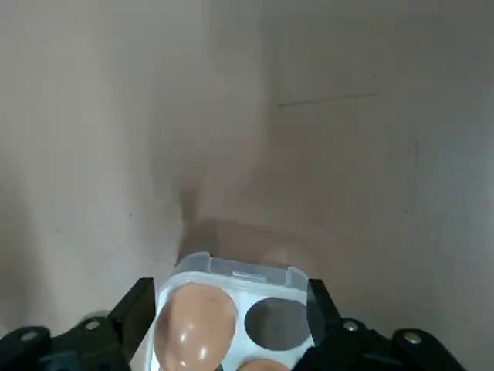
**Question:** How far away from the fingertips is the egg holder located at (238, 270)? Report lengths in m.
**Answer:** 0.030

